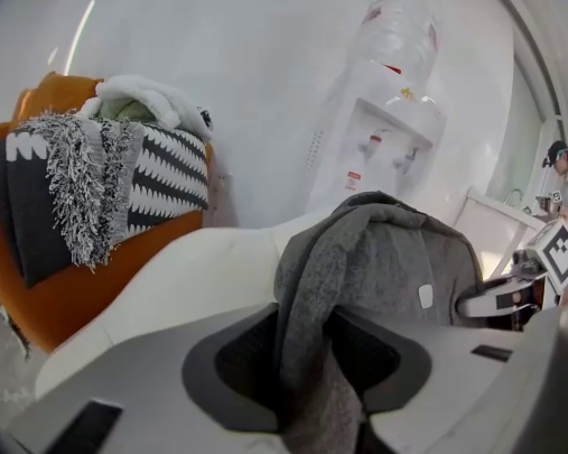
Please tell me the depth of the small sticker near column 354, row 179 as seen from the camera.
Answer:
368 millimeters
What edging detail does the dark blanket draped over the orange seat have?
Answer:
Shaggy grey fringe
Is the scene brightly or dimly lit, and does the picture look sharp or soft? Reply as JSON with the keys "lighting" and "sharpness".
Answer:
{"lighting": "bright", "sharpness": "soft"}
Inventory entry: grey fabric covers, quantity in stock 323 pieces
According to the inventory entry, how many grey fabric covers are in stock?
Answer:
There are 323 pieces in stock.
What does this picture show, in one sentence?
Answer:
A gripper holds a dark grey cloth item over a white surface, with a water dispenser against the wall behind and an orange chair piled with blankets to the left.
